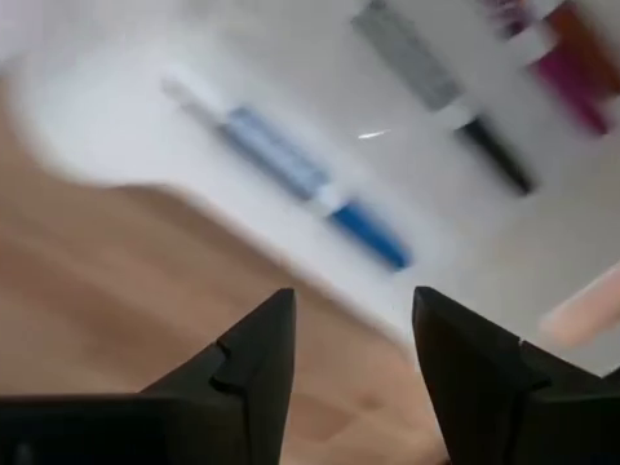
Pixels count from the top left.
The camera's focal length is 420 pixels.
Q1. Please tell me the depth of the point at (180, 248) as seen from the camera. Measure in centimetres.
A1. about 20.8 cm

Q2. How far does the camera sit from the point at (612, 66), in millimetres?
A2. about 160 mm

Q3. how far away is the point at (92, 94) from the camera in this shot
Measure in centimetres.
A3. about 16.9 cm

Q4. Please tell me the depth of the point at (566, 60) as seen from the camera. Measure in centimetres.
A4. about 15.9 cm

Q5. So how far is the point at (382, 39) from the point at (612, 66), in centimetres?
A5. about 9.1 cm

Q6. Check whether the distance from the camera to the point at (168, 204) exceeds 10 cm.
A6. yes

